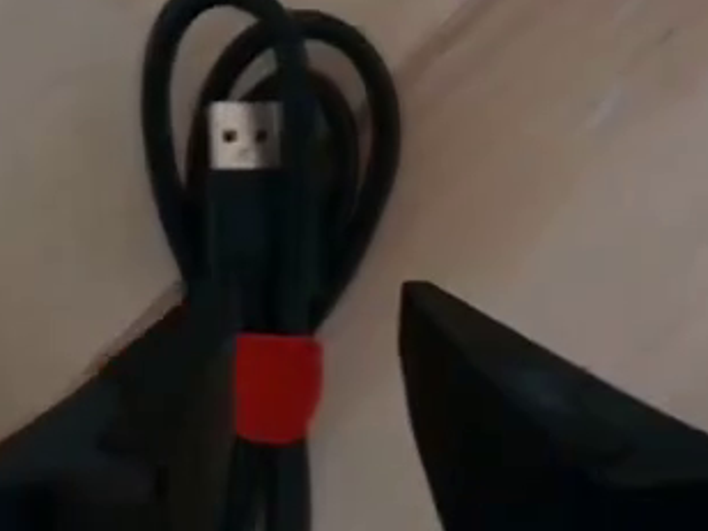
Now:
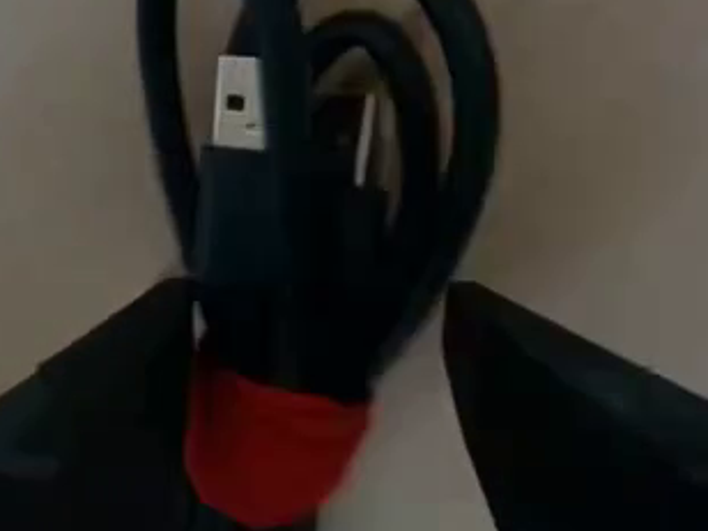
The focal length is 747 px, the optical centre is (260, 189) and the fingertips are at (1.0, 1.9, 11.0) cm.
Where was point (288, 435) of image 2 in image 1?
[278, 367]
